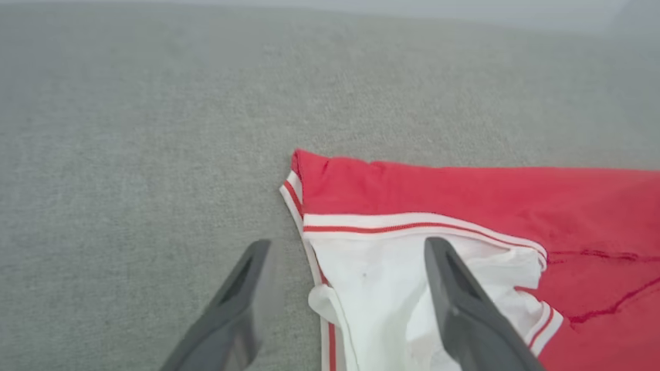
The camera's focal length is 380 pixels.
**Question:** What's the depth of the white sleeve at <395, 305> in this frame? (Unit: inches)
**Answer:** 8.2

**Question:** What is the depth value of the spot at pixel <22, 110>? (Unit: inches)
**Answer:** 10.6

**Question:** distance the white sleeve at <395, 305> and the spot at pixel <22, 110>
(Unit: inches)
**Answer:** 11.1

